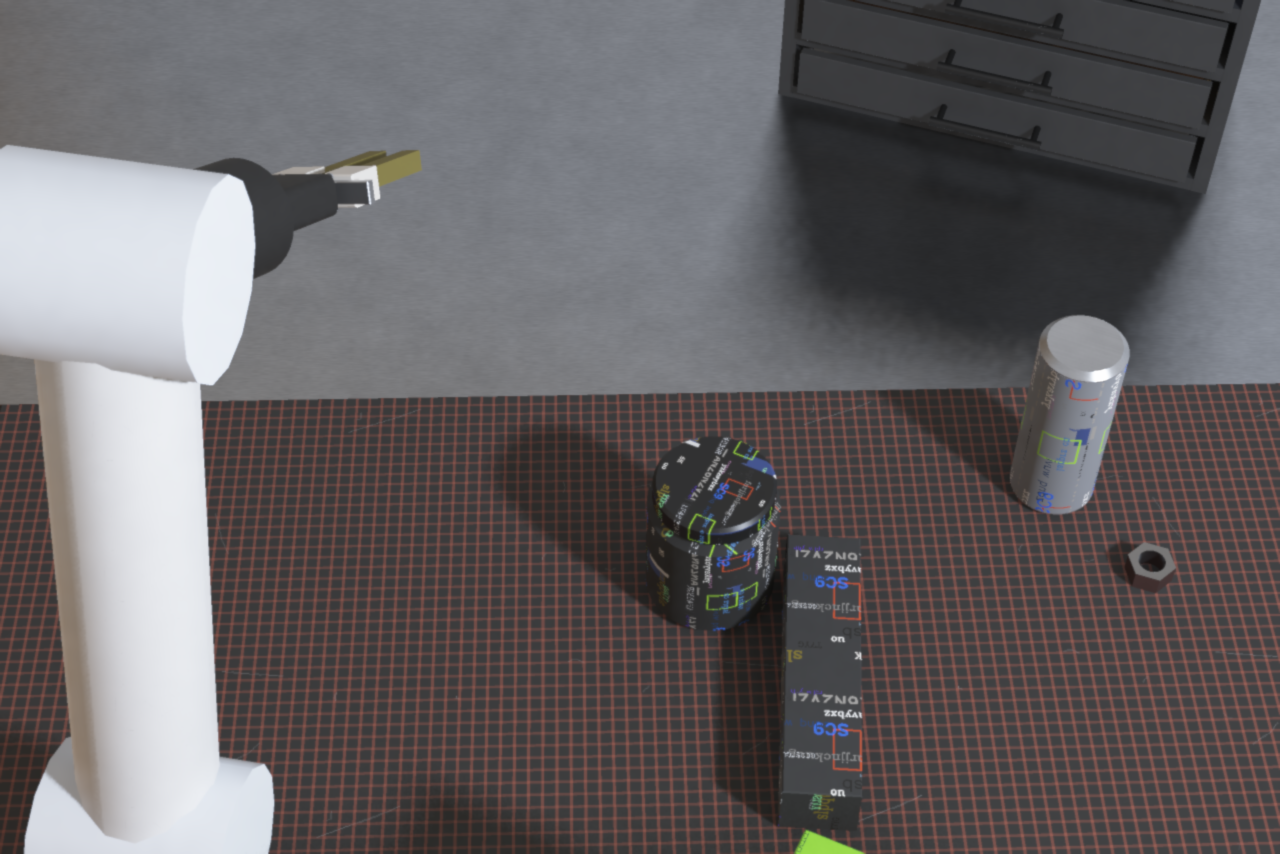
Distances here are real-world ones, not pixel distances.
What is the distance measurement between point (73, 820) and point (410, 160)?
48.7 centimetres

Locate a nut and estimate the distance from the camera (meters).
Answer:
(1153, 558), 1.314 meters

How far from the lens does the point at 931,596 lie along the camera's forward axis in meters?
1.302

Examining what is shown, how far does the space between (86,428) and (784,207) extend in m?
1.669

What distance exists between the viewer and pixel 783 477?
1362 mm

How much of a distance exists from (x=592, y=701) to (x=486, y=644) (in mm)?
76

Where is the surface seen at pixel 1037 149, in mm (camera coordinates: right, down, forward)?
(463, -323, 2484)

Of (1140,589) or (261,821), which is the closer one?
(261,821)

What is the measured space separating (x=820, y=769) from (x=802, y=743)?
0.019 m

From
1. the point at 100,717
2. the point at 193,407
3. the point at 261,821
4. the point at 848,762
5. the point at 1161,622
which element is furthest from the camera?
the point at 1161,622

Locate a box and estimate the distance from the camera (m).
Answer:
[821, 685], 1.214 m

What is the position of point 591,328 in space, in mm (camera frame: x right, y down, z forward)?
(-54, -109, 2363)

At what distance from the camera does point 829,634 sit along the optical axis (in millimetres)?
1236

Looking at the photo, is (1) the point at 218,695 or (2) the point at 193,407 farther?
(1) the point at 218,695

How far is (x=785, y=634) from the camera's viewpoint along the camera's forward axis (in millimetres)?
1237

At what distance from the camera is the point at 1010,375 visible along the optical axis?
232.2 centimetres

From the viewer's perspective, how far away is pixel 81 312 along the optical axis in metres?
0.848

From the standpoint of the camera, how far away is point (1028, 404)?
1294mm

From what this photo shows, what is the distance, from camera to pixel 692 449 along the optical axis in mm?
1247
